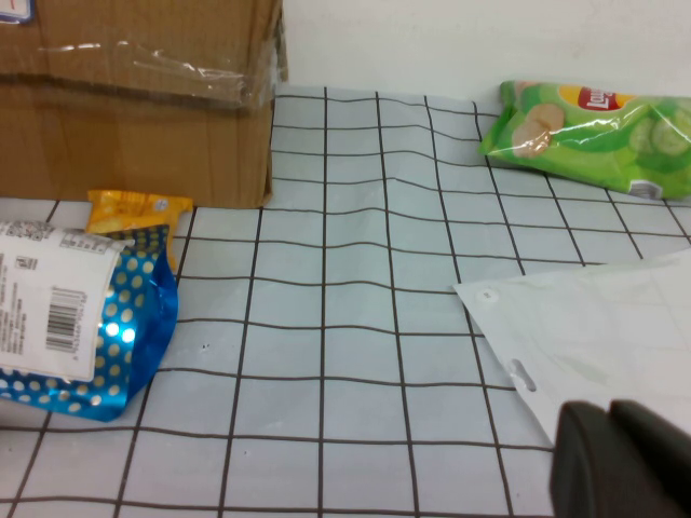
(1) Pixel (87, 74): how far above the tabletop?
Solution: 11 centimeters.
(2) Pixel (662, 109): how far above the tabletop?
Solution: 7 centimeters.
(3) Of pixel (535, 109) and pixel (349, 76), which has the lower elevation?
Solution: Pixel (349, 76).
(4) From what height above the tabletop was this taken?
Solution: 31 centimeters.
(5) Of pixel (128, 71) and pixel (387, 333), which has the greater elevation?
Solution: Pixel (128, 71).
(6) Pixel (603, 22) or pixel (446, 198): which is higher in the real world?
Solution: Pixel (603, 22).
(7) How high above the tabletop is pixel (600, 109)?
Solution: 6 centimeters.
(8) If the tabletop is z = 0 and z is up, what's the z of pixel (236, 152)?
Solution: 5 centimeters.
